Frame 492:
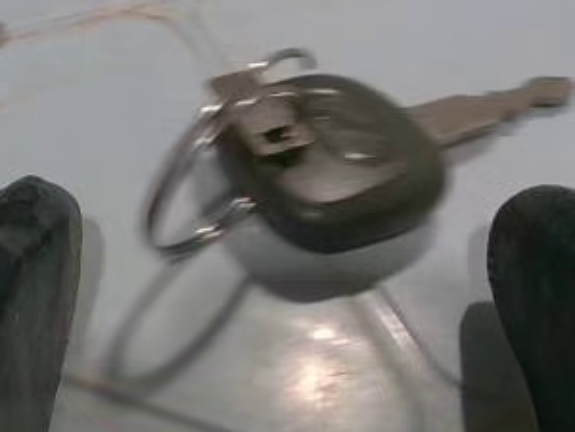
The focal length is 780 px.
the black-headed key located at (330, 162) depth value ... 0.11 metres.
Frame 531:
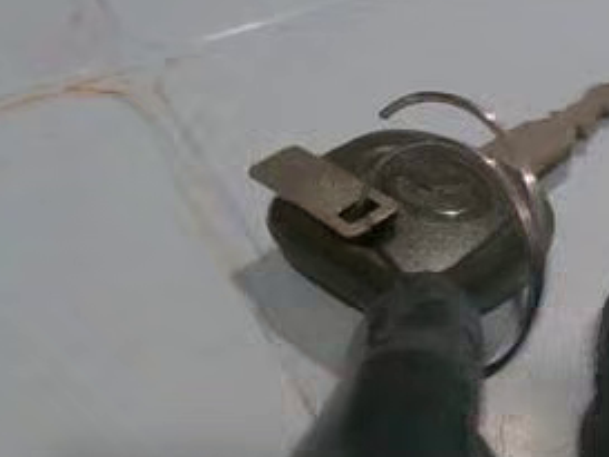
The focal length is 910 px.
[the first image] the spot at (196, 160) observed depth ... 0.12 metres.
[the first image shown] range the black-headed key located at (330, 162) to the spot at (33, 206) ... 0.04 metres.
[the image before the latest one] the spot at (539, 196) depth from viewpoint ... 0.11 metres.
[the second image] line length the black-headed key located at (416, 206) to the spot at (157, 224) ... 0.04 metres.
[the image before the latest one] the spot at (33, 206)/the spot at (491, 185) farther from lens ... The spot at (491, 185).
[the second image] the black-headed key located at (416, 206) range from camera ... 0.12 metres.
